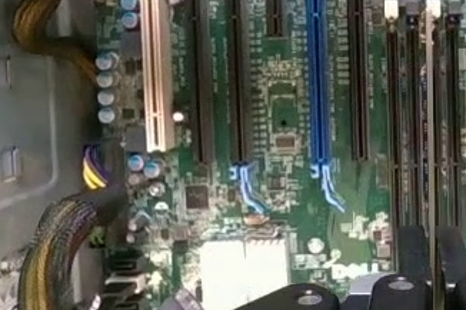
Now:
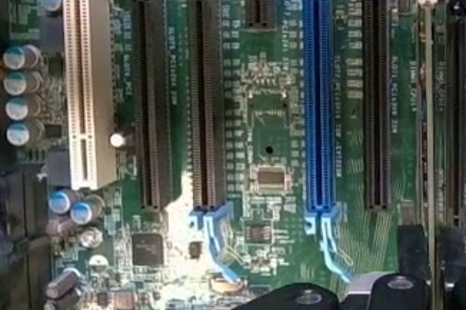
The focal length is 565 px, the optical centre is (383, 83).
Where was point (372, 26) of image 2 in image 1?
[355, 34]
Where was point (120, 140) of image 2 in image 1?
[181, 117]
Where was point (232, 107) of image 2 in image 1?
[256, 93]
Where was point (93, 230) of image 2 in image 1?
[158, 184]
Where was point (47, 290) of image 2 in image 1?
[129, 225]
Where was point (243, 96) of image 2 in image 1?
[264, 85]
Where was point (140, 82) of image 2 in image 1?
[194, 76]
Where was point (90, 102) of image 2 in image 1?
[160, 90]
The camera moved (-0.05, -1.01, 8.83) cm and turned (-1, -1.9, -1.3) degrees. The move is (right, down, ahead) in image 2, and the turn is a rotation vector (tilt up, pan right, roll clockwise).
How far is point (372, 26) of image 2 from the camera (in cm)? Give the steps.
Same point in image 1: (355, 34)
Lens distortion: small
Without the rotation = (355, 34) rotated by (1, 1.9, 1.3) degrees = (375, 24)
Shift in x = 375 - 372 = 3 px, too small to triangulate
Depth by eye ~ 19.3 cm
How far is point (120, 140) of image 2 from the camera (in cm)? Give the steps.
Same point in image 1: (181, 117)
Lens distortion: small
Without the rotation = (181, 117) rotated by (1, 1.9, 1.3) degrees = (201, 102)
Shift in x = 201 - 120 = 81 px
Pixels from centre = 201 - 383 = -182 px
Depth = (focal length * move right - pixels from centre * move ahead) / shift = (565 * (-0.05) - (-182) * 8.83) / 81 = (-28.25 - (-1607.06)) / 81 = 1578.81 / 81 = 19.5 cm
